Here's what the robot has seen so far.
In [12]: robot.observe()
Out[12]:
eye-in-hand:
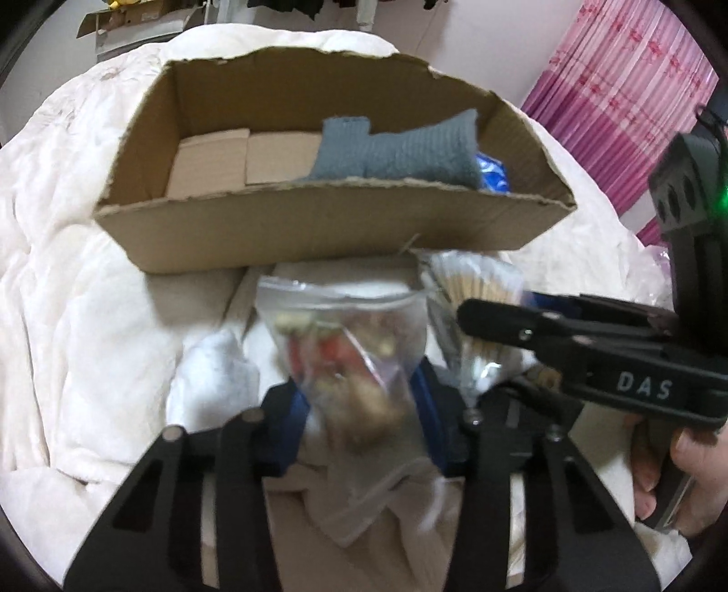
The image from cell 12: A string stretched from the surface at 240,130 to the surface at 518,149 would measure 22.2 cm.
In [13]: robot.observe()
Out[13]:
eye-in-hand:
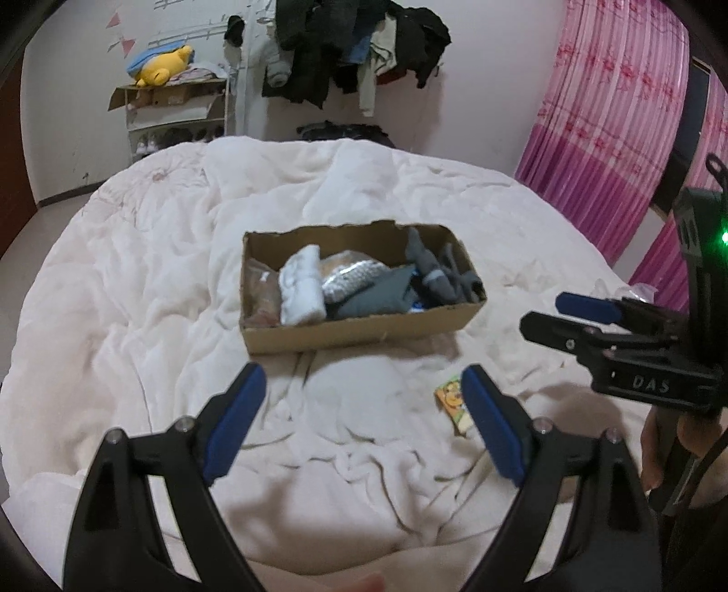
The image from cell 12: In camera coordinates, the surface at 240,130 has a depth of 16.5 cm.
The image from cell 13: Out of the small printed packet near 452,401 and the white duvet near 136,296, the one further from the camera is the white duvet.
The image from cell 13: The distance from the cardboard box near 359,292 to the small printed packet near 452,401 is 15.0 cm.
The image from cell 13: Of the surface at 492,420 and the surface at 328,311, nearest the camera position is the surface at 492,420.
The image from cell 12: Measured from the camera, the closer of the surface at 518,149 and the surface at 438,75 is the surface at 438,75.
